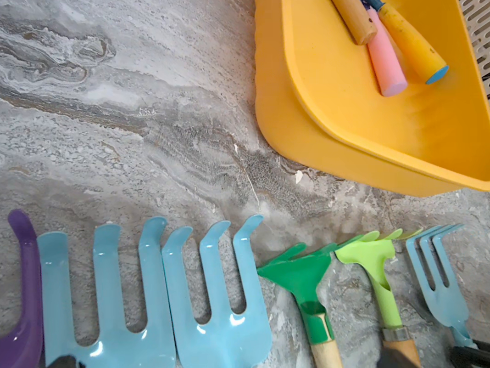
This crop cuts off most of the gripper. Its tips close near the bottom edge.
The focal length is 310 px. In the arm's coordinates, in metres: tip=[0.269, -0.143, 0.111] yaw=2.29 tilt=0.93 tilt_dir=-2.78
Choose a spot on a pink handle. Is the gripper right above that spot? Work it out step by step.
Pink handle: at (386, 67)
Spot straight below the gripper: (158, 346)
Gap right in the image ≈ 0.225 m
Gap up in the image ≈ 0.251 m
Image right, in the arm's axes = (cos(yaw), sin(yaw)) = (cos(2.29), sin(2.29)) = (-0.659, 0.752)
Image up, in the arm's axes = (-sin(yaw), cos(yaw)) = (-0.752, -0.659)
Move = gap right × image right + gap up × image up = 0.225 × (-0.659, 0.752) + 0.251 × (-0.752, -0.659) = (-0.337, 0.004) m
New position = tip + move = (0.269, -0.143) + (-0.337, 0.004) = (-0.068, -0.139) m
Distance to move = √((-0.337)² + 0.004²) = 0.337 m
Lined up (within 0.02 m)? 0.337 ≥ 0.02, so no
